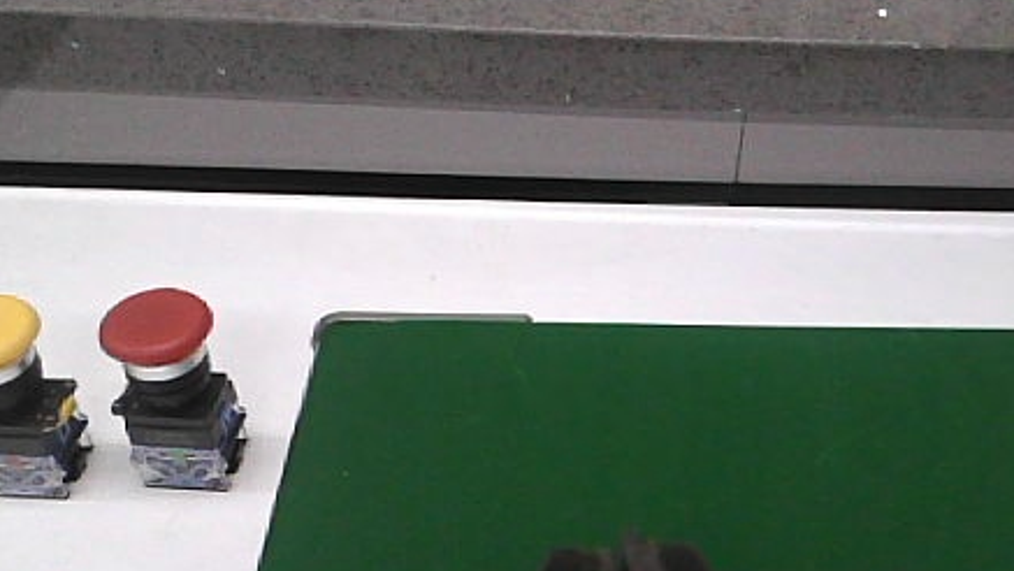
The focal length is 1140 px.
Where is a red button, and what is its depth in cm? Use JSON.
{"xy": [154, 328], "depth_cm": 40.2}
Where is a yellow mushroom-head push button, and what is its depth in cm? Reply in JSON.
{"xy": [19, 423], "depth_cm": 41.5}
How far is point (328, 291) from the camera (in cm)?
53.8
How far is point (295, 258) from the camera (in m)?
0.556
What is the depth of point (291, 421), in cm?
47.6
